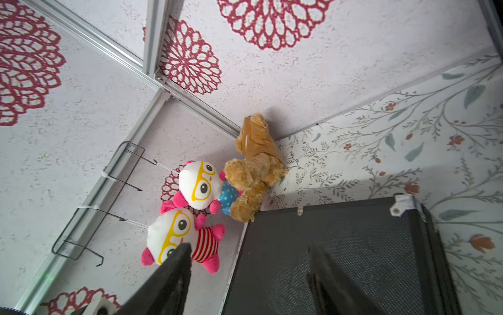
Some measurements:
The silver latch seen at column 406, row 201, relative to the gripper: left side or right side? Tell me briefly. Right, no doubt.
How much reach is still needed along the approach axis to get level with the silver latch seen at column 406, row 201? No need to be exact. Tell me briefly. 83 mm in the pointing direction.
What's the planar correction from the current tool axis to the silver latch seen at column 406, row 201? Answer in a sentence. Shift 164 mm right and 36 mm down.
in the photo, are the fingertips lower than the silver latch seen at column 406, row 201 Yes.
